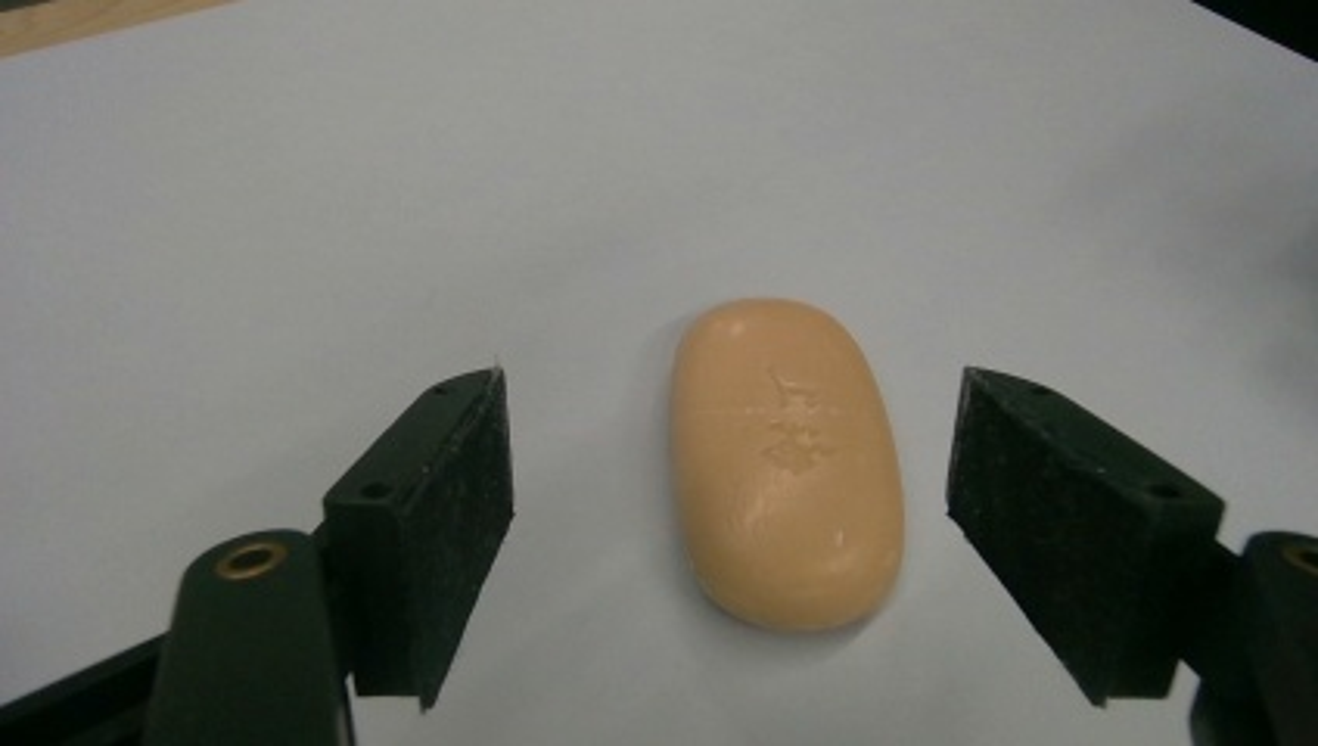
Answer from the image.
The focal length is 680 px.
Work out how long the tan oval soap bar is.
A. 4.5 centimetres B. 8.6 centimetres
B
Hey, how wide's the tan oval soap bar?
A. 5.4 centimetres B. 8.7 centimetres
A
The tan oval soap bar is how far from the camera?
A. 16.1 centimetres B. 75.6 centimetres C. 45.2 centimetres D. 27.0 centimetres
A
